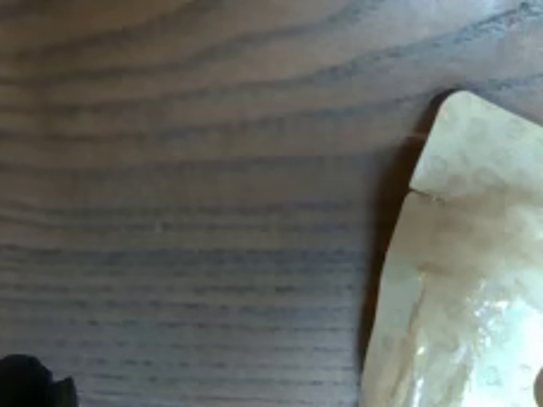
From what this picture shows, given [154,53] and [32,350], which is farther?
[32,350]

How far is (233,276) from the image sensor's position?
0.687 feet

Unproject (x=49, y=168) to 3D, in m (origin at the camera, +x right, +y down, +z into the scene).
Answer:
(-0.053, -0.009, 0.204)

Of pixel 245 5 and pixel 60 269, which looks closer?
pixel 245 5

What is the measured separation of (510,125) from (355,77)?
4.1cm

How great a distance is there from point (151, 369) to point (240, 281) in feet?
0.112

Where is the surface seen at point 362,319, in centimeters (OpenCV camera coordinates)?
(2.5, 3.1, 21.1)

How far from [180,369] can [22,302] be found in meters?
0.043

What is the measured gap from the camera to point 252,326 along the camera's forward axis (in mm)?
214

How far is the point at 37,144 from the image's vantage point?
0.202m

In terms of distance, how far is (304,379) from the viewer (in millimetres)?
218

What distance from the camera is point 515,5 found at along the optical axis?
182 millimetres

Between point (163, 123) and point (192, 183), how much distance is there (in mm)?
17

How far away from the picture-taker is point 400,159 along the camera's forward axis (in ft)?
0.644

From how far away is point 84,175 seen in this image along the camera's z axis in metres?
0.204

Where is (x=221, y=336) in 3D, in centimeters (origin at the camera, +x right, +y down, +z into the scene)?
(-1.2, 3.4, 21.5)

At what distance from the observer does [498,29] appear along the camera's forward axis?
18.4 centimetres

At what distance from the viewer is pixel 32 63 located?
0.196 meters

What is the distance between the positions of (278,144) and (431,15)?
5.0cm

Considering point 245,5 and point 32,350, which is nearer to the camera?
point 245,5

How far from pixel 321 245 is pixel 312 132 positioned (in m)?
0.030
